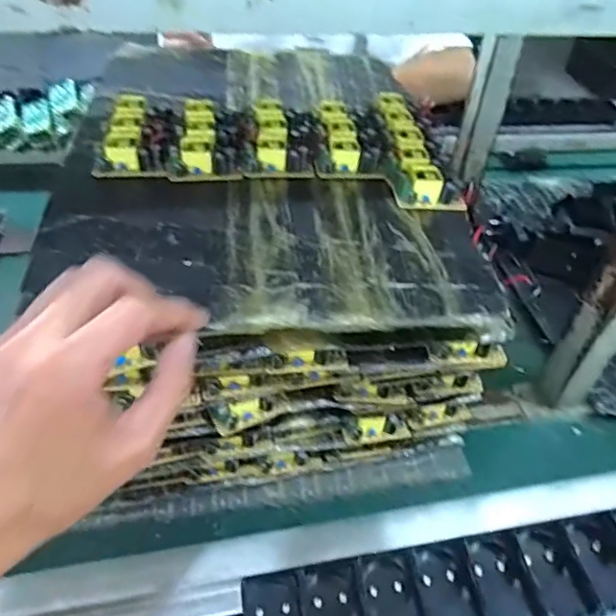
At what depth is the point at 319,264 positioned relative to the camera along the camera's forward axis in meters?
0.420

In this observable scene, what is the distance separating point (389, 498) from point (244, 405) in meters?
0.177

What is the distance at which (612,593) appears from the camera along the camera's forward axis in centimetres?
40.1

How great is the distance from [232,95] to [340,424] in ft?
1.222

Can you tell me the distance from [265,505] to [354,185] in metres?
0.305

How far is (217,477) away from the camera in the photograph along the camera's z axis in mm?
509

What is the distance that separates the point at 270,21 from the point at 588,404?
515 mm

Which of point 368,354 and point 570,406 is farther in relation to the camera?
point 570,406

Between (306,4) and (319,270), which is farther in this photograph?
(319,270)

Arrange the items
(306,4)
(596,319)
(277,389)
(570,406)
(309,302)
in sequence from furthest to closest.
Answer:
(570,406)
(596,319)
(277,389)
(309,302)
(306,4)

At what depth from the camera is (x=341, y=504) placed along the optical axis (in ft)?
1.683

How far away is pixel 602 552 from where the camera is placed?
42.9cm

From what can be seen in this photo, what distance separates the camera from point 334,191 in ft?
1.606

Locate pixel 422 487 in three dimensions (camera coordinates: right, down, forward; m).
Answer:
(0.110, 0.172, 0.515)

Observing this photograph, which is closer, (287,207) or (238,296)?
(238,296)

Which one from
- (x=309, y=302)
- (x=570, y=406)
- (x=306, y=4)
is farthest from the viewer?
(x=570, y=406)

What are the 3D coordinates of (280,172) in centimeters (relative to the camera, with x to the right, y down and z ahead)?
(-2.4, -12.3, 50.1)

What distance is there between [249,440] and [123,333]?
0.832 feet

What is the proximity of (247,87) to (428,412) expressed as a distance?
405 millimetres

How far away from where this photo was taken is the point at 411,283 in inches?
16.13

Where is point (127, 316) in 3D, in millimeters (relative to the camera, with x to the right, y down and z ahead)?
(-85, 4, 264)

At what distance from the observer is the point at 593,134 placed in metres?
0.950

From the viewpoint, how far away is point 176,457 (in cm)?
49.0
